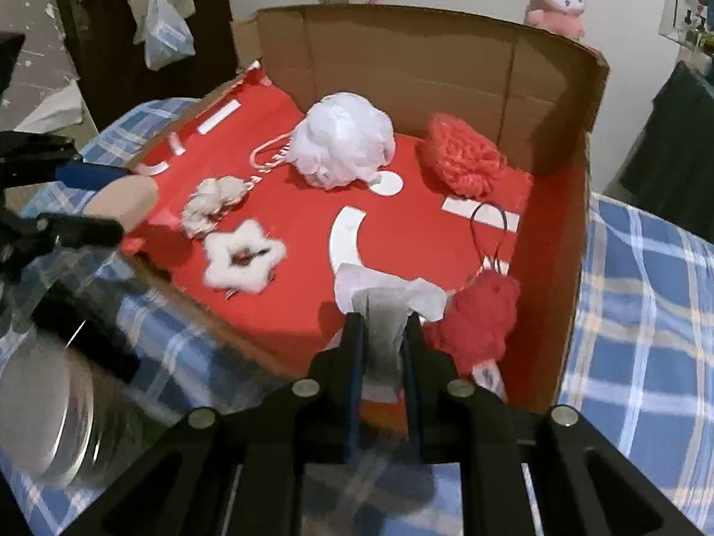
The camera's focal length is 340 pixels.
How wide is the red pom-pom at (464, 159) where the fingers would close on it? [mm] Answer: Approximately 70 millimetres
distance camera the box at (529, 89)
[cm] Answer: Approximately 24.9 centimetres
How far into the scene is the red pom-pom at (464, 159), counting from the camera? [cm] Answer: Approximately 26.1 centimetres
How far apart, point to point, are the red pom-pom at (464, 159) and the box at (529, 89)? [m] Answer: Approximately 0.087 metres
